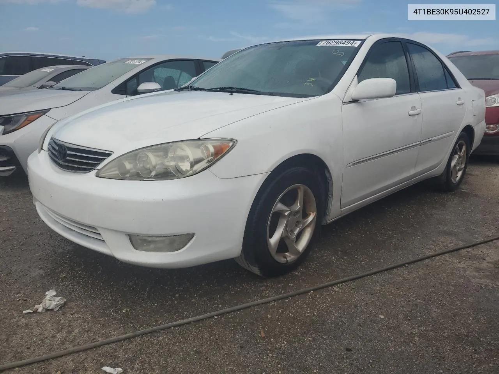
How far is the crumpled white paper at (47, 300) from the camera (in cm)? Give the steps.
Opposite edges: (24, 314), (53, 289)
True size ≈ 19.9 cm
Apparent size = sqrt((53 - 24)^2 + (314 - 289)^2) = 38 px
Focal length ≈ 420 px
Depth = focal length * true size / apparent size = 420 * 19.9 / 38 = 219.9 cm
